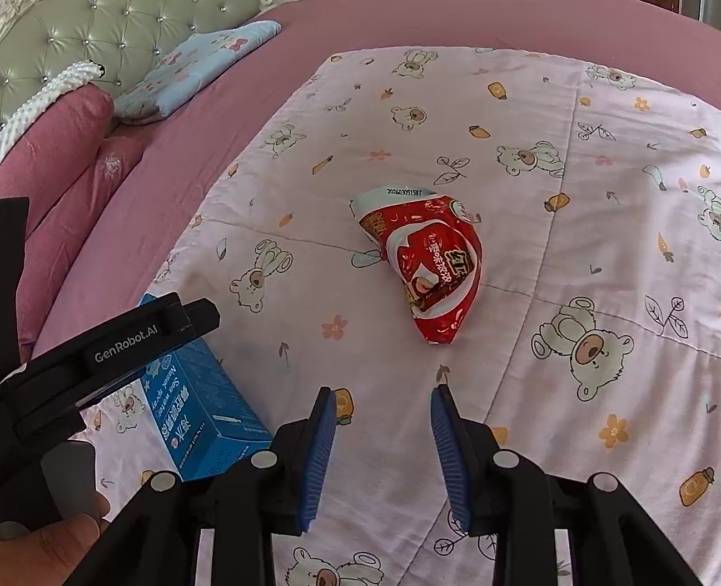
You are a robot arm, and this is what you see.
measured depth of pixel <645, 388> - 128mm
pixel <645, 388> to pixel <500, 268> straight line - 113mm
pixel <451, 103> vs pixel <618, 190> farther - Pixel <451, 103>
how much farther pixel <239, 207> is than pixel <369, 207> - 101mm
estimated depth of pixel <500, 268> - 194mm
pixel <363, 299> z-depth - 214mm
